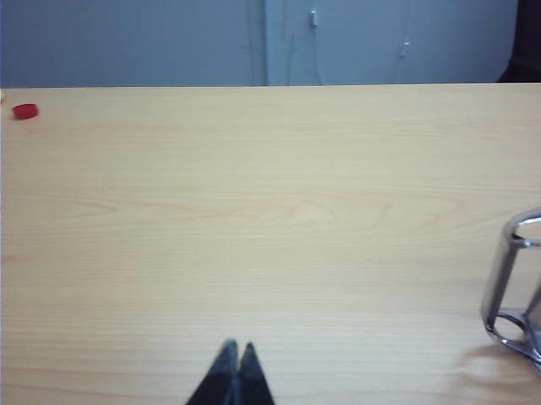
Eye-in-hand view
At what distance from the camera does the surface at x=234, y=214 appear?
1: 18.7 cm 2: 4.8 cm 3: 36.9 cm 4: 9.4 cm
3
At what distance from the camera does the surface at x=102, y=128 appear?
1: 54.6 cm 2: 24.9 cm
1
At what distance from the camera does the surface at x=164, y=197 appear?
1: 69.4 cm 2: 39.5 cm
2
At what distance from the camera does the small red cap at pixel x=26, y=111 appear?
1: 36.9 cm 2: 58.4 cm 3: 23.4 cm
2
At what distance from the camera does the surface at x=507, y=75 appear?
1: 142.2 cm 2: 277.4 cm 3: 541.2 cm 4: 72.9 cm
1
